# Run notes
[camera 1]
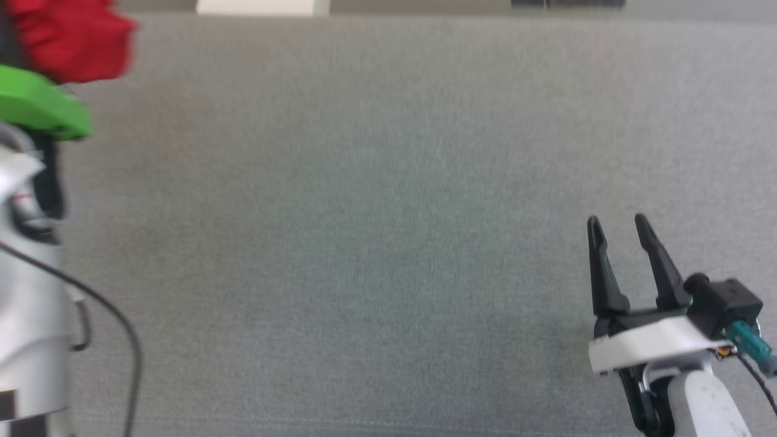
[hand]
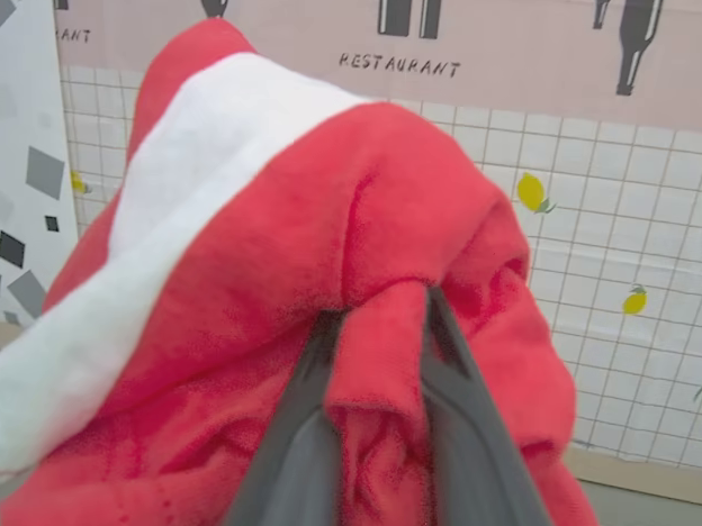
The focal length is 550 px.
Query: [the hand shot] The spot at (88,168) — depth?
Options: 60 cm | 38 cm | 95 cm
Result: 95 cm
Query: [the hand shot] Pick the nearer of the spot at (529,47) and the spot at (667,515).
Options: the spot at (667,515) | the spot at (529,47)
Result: the spot at (529,47)
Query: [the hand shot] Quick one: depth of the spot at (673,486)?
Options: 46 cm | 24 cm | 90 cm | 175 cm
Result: 90 cm
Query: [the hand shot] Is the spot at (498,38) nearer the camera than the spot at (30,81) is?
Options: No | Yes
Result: Yes
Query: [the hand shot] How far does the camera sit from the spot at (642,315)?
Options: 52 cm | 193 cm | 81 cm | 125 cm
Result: 81 cm
